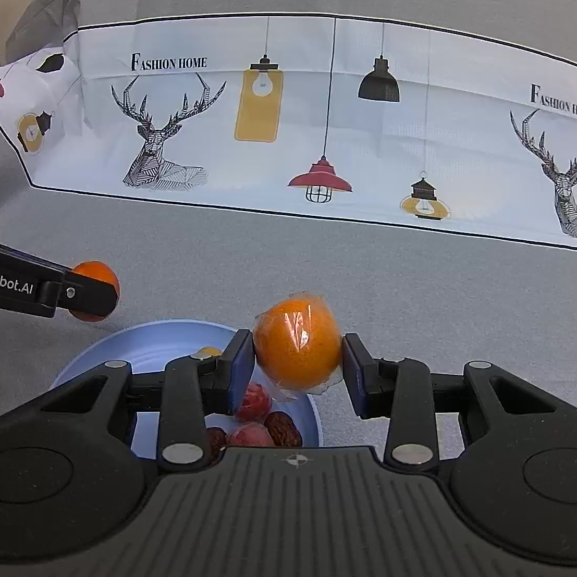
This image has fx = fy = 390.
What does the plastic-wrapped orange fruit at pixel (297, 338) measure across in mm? 32 millimetres
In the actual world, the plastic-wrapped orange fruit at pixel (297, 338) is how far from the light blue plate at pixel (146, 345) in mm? 205 millimetres
